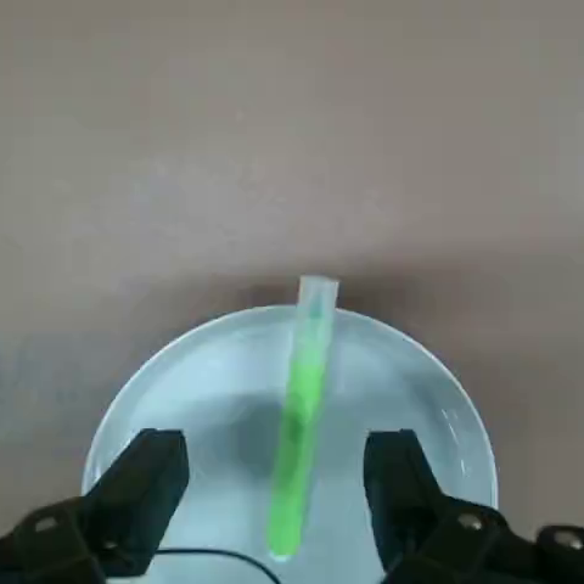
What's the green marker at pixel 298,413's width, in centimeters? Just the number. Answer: 1.6
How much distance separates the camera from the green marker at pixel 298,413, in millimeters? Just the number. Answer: 202
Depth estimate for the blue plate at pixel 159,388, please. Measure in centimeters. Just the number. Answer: 20.9
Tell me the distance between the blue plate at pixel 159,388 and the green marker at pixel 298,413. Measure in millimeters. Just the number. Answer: 63
